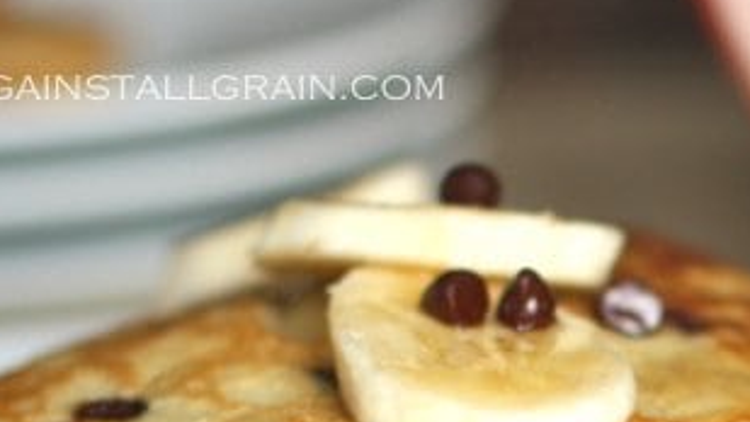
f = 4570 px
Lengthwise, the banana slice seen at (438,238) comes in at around 1.3 inches.
